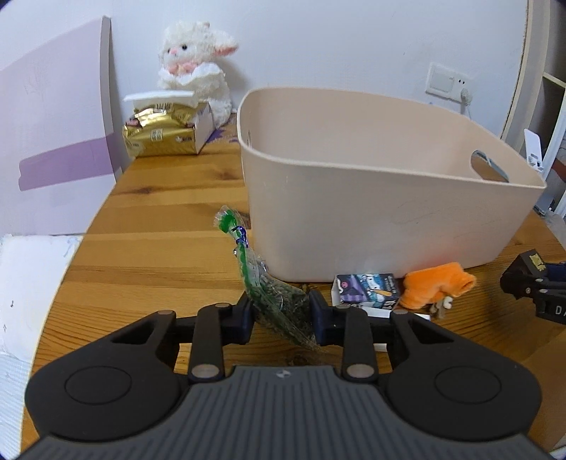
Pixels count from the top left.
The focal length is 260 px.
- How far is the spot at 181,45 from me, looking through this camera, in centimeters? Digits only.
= 36.3
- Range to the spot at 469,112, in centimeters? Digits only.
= 59.4
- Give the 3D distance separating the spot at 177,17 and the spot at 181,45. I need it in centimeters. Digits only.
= 13.0
